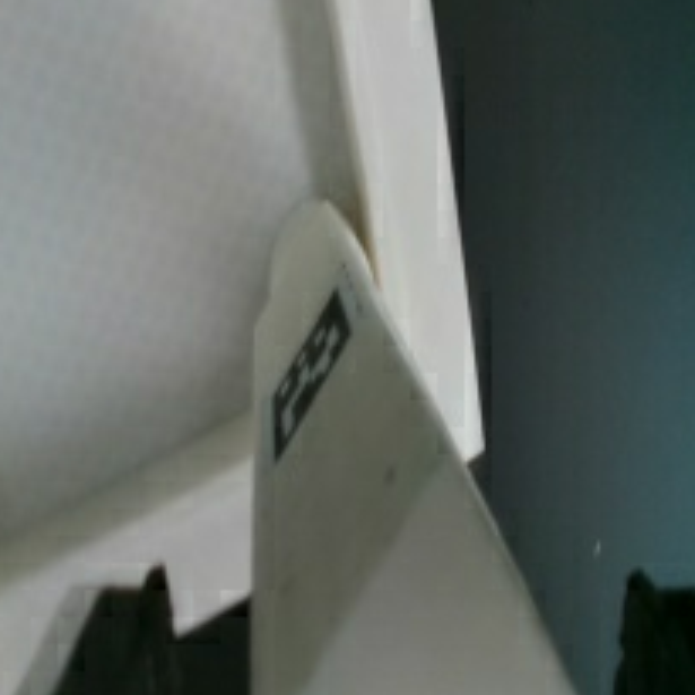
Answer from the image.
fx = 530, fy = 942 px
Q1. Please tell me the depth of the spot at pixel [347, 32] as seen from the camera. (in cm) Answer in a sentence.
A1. The camera sees the spot at pixel [347, 32] at a depth of 15.5 centimeters.

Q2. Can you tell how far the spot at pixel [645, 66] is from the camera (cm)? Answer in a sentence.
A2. Seen from the camera, the spot at pixel [645, 66] lies at a depth of 20.2 centimeters.

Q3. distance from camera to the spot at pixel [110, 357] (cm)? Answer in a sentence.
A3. From where the picture was taken, the spot at pixel [110, 357] is about 18.6 centimeters away.

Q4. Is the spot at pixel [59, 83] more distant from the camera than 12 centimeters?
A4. yes

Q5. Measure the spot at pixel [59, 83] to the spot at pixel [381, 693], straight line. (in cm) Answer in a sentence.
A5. The spot at pixel [59, 83] and the spot at pixel [381, 693] sit about 15.7 centimeters from each other.

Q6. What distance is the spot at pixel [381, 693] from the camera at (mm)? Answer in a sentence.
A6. The camera is separated from the spot at pixel [381, 693] by 64 millimeters.

